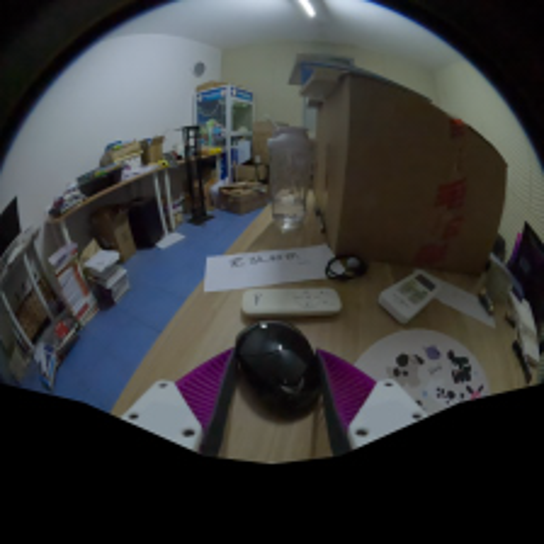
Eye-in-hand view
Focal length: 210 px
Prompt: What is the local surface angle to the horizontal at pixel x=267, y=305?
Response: ~1 degree

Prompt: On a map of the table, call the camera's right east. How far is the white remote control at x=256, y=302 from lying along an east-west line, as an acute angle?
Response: ~1 degree

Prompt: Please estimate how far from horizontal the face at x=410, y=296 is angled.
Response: ~2 degrees

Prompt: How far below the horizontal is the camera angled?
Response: ~36 degrees

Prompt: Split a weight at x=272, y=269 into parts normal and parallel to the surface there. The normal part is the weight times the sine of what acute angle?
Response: ~90 degrees

